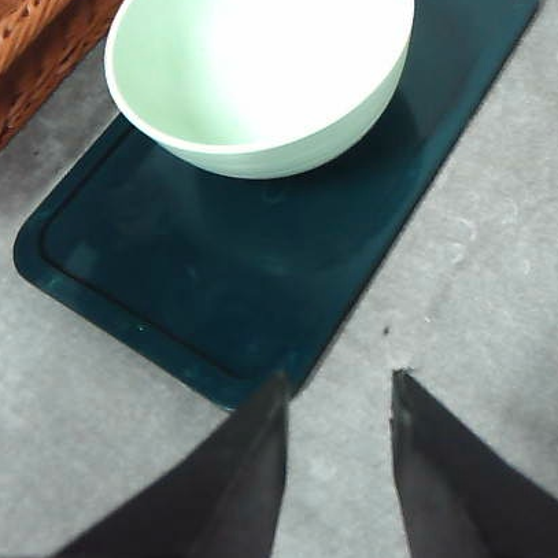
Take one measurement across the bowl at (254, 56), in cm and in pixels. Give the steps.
Actual size ≈ 12.6 cm
Opposite edges: (106, 47), (406, 47)
Apparent size = 406 − 106 = 300 px
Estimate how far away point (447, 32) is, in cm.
31.8
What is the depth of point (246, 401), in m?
0.111
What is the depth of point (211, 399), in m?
0.249
